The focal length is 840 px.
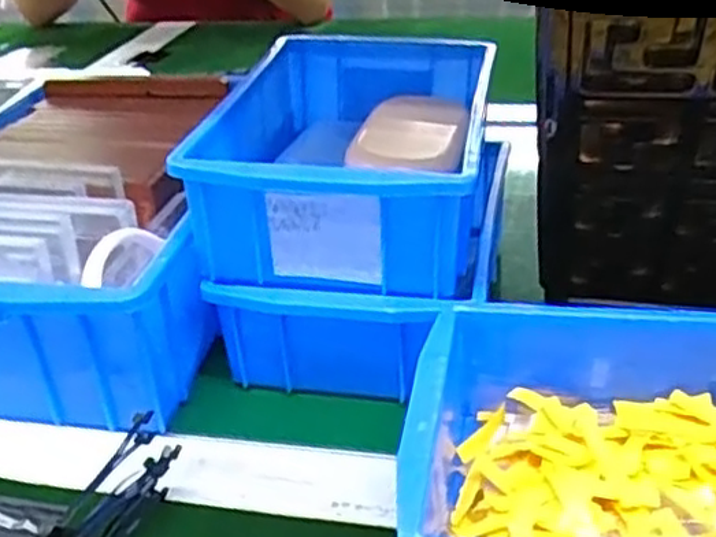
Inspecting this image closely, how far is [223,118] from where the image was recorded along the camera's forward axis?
407 millimetres

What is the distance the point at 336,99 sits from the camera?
0.520 m

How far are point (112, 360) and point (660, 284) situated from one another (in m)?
0.274

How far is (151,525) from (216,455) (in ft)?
0.172

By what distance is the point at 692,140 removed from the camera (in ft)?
1.098

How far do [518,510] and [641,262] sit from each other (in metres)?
0.173

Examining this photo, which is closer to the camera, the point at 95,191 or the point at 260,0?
the point at 95,191

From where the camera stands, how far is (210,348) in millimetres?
438

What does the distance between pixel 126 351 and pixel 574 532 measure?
20.0 centimetres

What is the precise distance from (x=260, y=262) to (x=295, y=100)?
6.99 inches

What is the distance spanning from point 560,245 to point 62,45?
77.9cm

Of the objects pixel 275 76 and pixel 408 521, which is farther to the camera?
pixel 275 76

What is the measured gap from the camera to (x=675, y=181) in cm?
35.8

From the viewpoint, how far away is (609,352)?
1.155 ft

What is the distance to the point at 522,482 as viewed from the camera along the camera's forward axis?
31.3 centimetres

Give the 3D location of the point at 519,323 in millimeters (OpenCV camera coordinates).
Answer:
(67, 23, 351)

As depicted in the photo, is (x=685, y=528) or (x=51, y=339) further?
(x=51, y=339)

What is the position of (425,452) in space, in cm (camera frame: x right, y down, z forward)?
(2.3, 6.2, 28.3)

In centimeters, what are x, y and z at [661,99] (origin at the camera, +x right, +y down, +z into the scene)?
(11.3, -6.3, 31.4)

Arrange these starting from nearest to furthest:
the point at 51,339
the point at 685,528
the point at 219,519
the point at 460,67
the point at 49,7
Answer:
the point at 685,528, the point at 219,519, the point at 51,339, the point at 460,67, the point at 49,7

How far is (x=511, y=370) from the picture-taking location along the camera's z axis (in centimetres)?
36.4

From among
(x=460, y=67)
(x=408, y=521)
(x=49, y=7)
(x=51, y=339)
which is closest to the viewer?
(x=408, y=521)

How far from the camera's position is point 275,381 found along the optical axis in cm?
41.1
